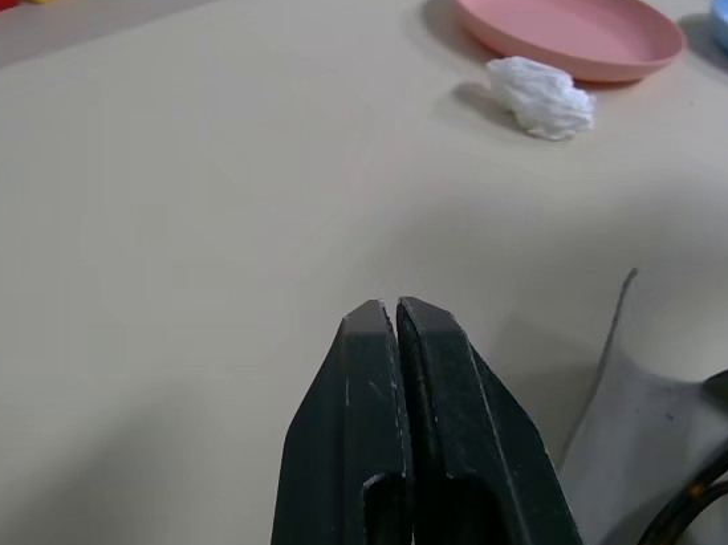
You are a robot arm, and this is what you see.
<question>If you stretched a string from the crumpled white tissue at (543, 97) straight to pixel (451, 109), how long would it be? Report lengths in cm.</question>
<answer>5.5 cm</answer>
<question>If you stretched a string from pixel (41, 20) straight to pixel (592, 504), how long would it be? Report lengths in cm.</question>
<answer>41.9 cm</answer>
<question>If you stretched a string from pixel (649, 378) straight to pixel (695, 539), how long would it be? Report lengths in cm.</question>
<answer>5.8 cm</answer>
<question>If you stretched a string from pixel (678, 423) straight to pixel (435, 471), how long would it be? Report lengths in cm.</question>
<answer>17.0 cm</answer>
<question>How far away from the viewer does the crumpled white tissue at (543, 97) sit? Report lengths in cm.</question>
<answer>31.8 cm</answer>
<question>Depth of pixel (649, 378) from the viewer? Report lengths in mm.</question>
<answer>203 mm</answer>
